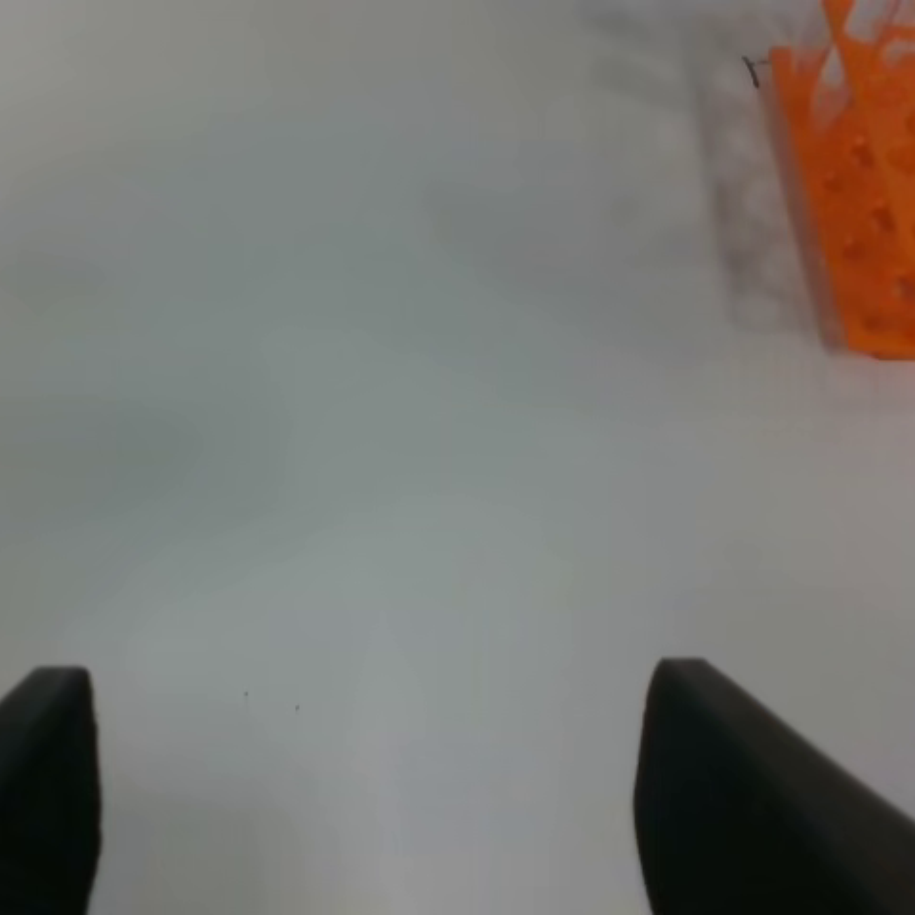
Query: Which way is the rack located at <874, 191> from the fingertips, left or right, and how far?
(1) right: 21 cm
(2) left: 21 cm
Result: (1) right: 21 cm
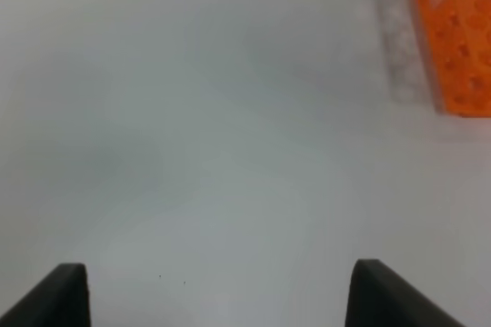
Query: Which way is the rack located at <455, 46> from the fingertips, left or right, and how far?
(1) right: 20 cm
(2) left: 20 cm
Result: (1) right: 20 cm
